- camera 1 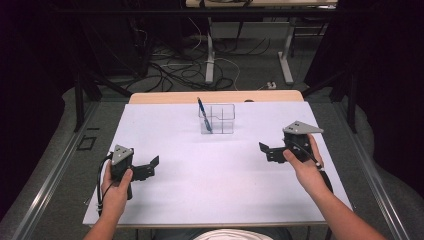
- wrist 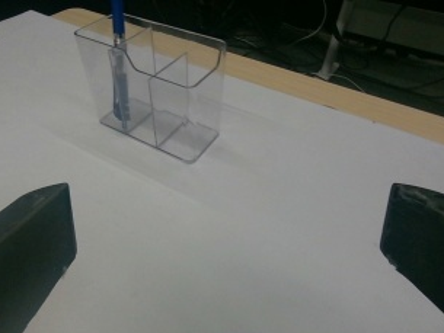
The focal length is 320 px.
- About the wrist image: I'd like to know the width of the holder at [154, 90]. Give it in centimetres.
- approximately 13.2 centimeters
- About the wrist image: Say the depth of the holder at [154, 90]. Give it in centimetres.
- approximately 26.6 centimeters
